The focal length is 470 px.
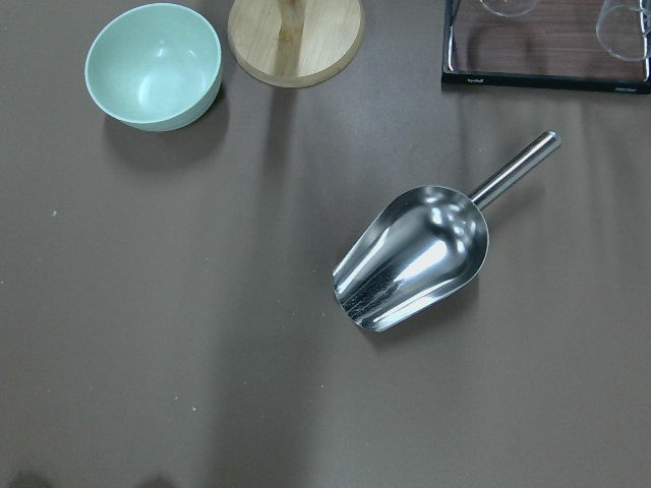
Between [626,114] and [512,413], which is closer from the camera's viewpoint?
[512,413]

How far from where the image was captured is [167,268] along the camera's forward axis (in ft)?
1.508

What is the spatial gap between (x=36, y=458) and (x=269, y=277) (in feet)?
0.869

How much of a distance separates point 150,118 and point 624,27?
0.498 m

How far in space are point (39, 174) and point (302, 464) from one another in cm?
39.6

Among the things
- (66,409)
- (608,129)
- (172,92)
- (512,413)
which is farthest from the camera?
(172,92)

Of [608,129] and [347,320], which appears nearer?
[347,320]

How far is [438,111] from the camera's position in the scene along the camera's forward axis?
48.2cm

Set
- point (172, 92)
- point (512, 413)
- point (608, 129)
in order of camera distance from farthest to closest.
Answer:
1. point (172, 92)
2. point (608, 129)
3. point (512, 413)

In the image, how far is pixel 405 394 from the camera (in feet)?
1.363

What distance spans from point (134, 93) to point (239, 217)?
0.586ft

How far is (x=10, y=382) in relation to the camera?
44.2cm

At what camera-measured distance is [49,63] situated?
52.9 centimetres

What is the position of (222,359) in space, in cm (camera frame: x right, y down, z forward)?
(-9.6, 10.8, 43.4)

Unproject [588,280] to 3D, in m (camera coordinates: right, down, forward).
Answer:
(0.239, 0.034, 0.429)

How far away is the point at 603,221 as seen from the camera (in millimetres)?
441

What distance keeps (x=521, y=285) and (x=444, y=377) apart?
0.111 m

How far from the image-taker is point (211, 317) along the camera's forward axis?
1.459 feet

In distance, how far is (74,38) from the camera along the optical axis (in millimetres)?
535

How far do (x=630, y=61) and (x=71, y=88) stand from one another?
589mm

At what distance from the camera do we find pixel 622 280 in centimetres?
42.7

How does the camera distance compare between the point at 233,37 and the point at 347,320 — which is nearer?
the point at 347,320

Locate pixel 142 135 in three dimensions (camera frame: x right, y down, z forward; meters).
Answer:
(-0.195, -0.113, 0.498)
